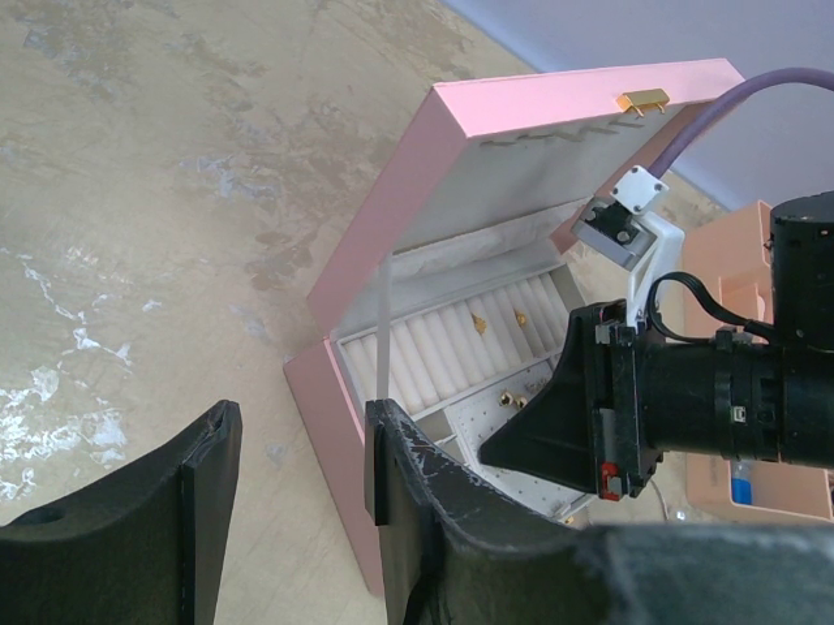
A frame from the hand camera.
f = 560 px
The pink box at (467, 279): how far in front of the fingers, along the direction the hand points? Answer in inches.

8.3 in.

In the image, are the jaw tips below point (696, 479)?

No.

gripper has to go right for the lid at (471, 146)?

Yes.

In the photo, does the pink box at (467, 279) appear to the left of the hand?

No.

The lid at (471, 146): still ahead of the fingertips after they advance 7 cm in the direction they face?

Yes.

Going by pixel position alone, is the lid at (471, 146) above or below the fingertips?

Above.

